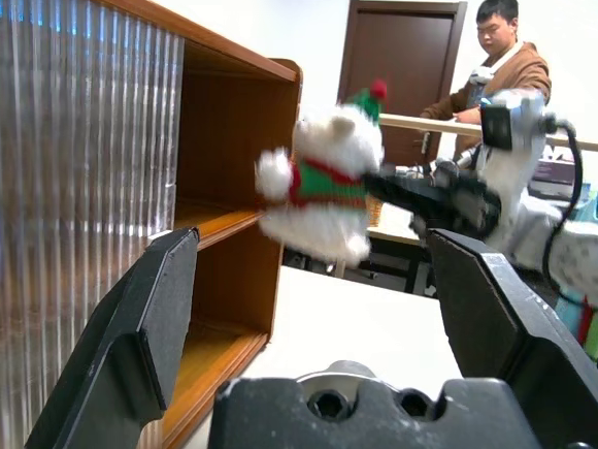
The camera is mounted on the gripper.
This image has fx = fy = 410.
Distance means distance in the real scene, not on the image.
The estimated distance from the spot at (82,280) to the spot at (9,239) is 5 centimeters.
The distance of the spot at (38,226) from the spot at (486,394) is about 20 centimeters.
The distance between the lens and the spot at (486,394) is 6 centimeters.
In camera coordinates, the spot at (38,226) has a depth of 19 centimeters.
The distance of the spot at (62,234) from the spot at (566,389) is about 21 centimeters.
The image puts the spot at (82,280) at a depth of 22 centimeters.
